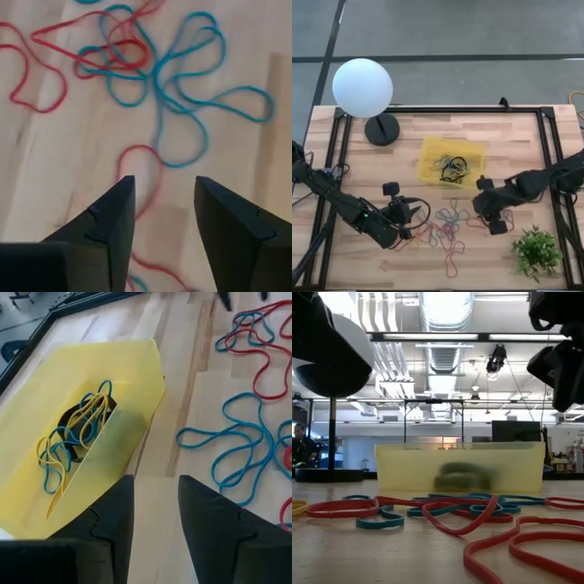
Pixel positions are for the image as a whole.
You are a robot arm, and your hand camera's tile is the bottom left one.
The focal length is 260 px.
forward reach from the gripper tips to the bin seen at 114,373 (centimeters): 31
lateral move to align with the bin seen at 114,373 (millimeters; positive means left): 38
